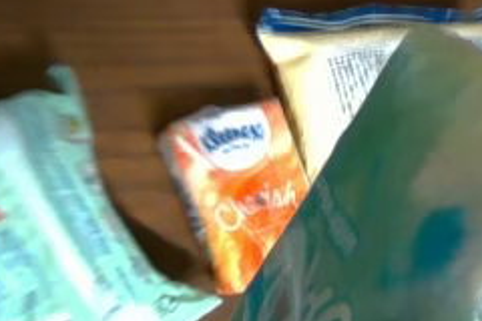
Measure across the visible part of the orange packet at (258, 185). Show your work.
Actual size ~ 5.3 cm
Opposite edges: (189, 214), (301, 168)
Size in pixels = sqrt((301 - 189)**2 + (214 - 168)**2) = 121 px
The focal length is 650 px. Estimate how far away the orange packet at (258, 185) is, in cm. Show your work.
Depth = focal length * actual size / size in pixels = 650 * 5.3 / 121 = 28.5 cm
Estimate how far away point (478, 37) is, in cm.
32.7
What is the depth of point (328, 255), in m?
0.082
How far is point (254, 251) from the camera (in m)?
0.274
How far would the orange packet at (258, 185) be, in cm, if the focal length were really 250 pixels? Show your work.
Depth = focal length * actual size / size in pixels = 250 * 5.3 / 121 = 11.0 cm
